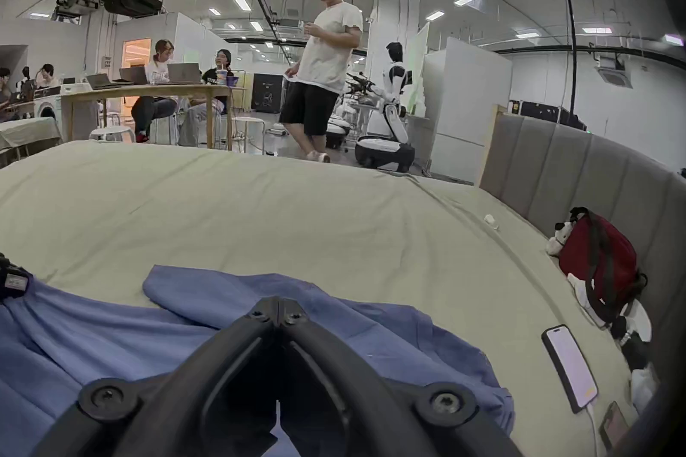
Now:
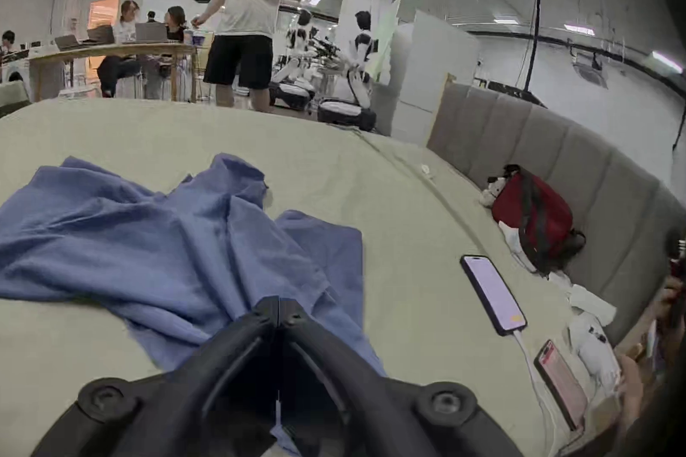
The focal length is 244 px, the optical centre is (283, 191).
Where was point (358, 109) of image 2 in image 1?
[396, 145]
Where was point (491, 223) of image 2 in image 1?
[560, 277]
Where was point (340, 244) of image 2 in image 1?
[434, 352]
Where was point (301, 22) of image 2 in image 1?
hidden
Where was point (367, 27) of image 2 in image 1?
[399, 58]
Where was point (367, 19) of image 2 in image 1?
[398, 50]
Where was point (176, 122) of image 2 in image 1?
[216, 176]
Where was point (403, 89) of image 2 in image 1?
[440, 121]
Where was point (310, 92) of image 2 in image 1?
[346, 129]
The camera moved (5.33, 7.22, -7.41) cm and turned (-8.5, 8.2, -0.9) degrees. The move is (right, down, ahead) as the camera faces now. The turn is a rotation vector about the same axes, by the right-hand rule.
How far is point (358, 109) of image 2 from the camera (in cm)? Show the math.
Match in image 1: (396, 145)
Lens distortion: too large to triangulate
Estimated depth ~ 271.9 cm
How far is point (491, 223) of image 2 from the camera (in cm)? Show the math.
Match in image 1: (560, 277)
Lens distortion: too large to triangulate
Estimated depth ~ 46.9 cm
